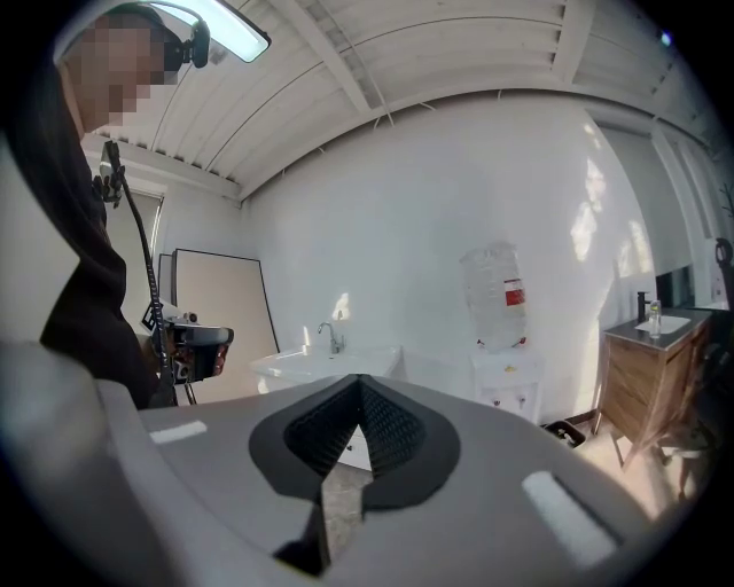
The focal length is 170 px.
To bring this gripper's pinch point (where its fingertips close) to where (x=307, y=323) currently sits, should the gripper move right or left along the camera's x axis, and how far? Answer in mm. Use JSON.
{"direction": "left", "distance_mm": 505}

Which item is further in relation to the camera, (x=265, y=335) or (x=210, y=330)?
(x=265, y=335)

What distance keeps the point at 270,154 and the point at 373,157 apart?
4.176ft

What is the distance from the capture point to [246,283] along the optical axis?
64.24 inches

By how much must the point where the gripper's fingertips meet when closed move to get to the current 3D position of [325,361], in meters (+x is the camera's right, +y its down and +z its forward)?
(-0.280, 0.489, 1.114)

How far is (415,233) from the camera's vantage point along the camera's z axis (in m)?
1.139

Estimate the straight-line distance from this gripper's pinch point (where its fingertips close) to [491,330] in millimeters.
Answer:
781

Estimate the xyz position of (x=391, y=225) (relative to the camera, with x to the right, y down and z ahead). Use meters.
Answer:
(0.205, -0.467, 1.212)

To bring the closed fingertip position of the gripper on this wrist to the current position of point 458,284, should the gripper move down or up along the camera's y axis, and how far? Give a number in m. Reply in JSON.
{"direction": "up", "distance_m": 0.080}

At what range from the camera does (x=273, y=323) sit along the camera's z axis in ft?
5.742

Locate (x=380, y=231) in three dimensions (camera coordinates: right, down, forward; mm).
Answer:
(124, -434, 1248)

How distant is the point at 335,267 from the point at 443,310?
88.4 centimetres

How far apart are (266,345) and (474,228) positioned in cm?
206.6

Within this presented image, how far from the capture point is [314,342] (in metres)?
1.504

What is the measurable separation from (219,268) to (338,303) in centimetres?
125.2

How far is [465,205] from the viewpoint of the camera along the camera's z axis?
3.265 feet

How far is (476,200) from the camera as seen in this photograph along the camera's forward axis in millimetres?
959

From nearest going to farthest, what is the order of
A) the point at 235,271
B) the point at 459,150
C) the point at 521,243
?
the point at 521,243
the point at 459,150
the point at 235,271

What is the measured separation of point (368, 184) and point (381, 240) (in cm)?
51.0

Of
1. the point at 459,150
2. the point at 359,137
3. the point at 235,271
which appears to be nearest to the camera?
the point at 459,150

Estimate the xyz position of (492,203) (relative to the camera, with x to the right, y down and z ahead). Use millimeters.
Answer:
(848, -564, 915)

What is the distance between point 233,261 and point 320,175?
49.74 inches

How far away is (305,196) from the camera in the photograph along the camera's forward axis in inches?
62.08

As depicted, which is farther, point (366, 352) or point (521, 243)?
point (366, 352)

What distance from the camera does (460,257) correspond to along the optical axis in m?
1.017

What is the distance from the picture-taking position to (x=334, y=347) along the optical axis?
4.349 feet

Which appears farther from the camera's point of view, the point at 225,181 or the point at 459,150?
the point at 225,181
